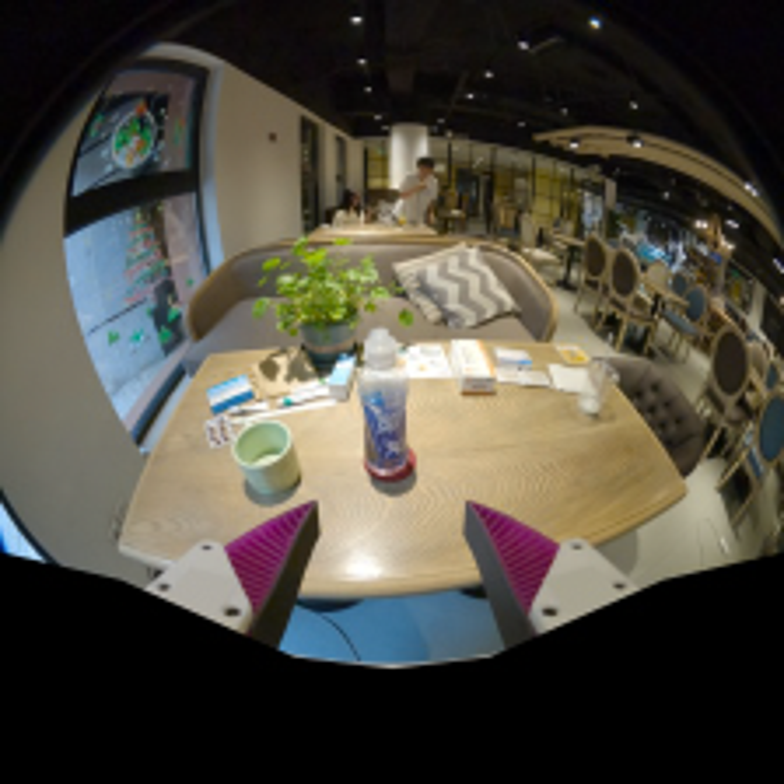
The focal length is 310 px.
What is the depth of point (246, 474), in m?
0.421
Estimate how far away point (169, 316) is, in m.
1.298
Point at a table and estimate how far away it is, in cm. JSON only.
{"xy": [526, 474], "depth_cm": 48.9}
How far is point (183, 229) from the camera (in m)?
1.283
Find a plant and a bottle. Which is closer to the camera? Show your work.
Plant: pixel (327, 302), depth ≈ 62.8 cm
Bottle: pixel (386, 425), depth ≈ 41.4 cm
Comparison: 41.4 < 62.8
Closer: bottle
